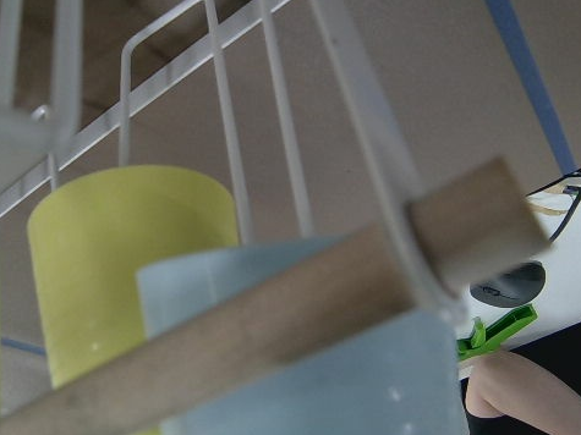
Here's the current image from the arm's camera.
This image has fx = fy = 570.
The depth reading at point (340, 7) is 23.8 cm.
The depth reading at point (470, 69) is 29.2 cm.
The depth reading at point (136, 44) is 22.8 cm.
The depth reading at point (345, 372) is 9.4 cm.
